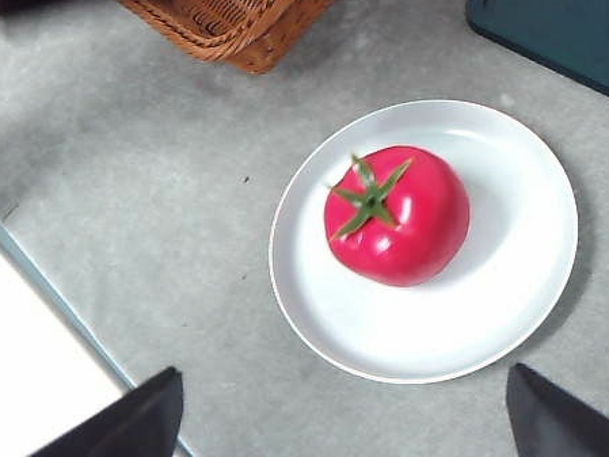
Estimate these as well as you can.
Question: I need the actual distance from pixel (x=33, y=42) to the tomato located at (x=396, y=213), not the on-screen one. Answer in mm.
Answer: It comes to 459 mm.

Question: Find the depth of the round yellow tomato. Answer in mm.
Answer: I don't see the round yellow tomato anywhere in the frame.

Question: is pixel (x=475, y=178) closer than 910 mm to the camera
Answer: Yes.

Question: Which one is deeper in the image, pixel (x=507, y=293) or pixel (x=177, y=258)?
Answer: I'd go with pixel (x=177, y=258).

